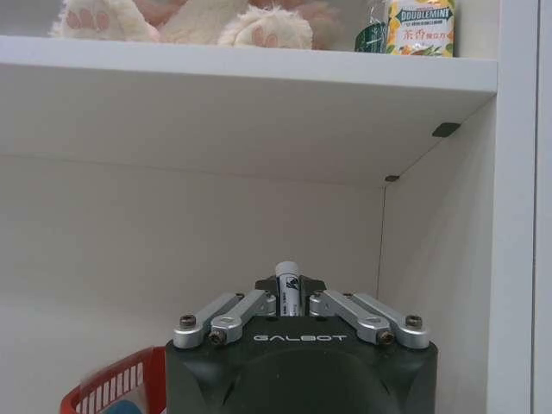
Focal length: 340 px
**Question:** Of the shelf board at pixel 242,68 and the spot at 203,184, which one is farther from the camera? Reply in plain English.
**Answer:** The spot at 203,184 is farther.

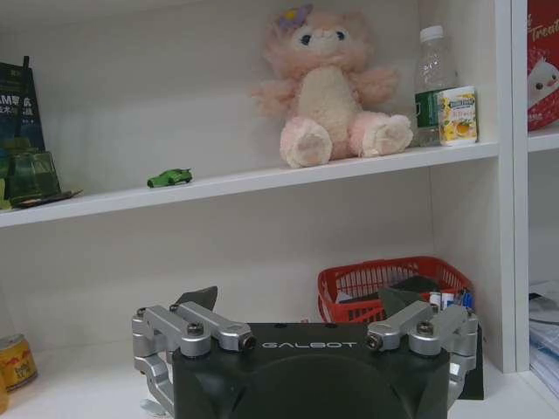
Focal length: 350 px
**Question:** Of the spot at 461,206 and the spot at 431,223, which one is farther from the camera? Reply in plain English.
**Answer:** The spot at 431,223 is farther.

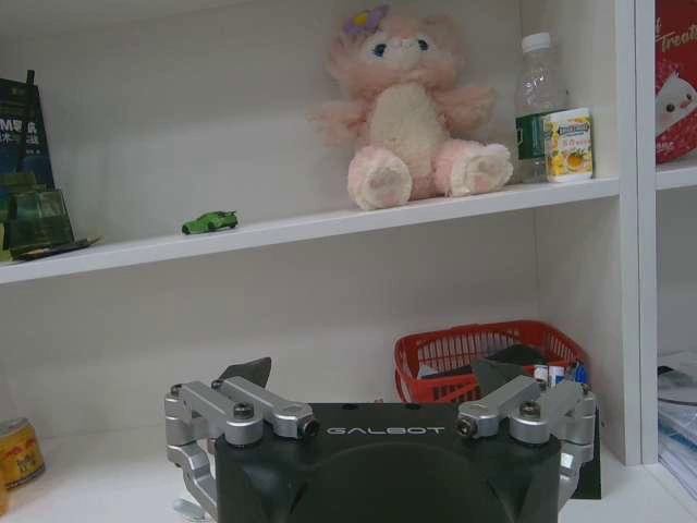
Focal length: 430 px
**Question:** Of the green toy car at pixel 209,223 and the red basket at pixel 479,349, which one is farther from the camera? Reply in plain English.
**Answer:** The red basket is farther.

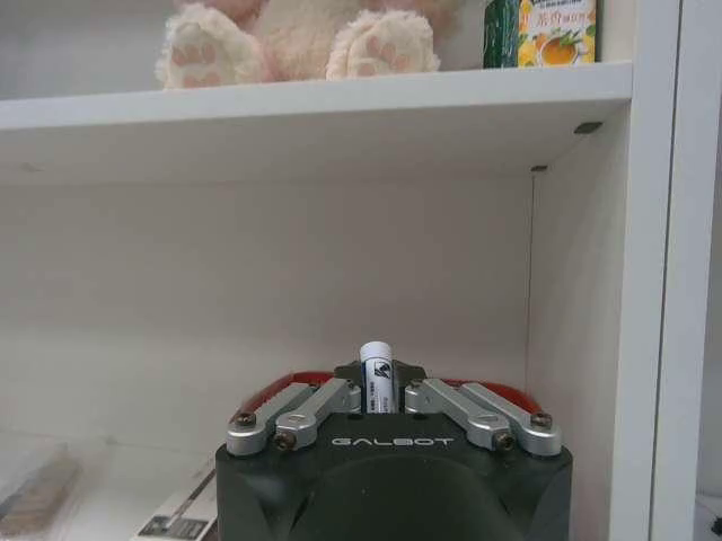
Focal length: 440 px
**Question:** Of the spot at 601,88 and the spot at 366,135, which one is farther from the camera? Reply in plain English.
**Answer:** The spot at 366,135 is farther.

